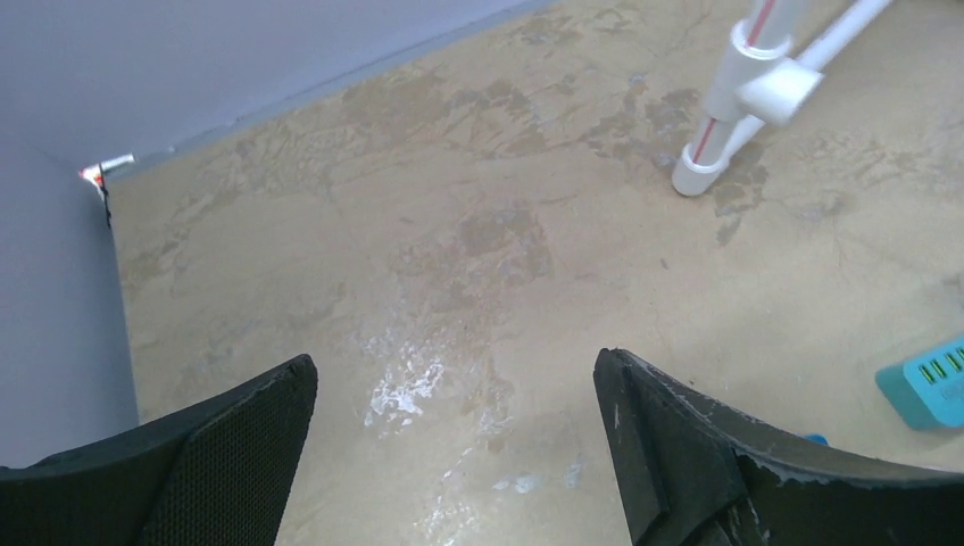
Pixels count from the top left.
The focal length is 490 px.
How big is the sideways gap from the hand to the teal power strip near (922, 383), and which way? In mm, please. 315 millimeters to the right
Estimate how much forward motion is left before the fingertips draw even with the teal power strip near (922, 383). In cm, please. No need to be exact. about 9 centimeters
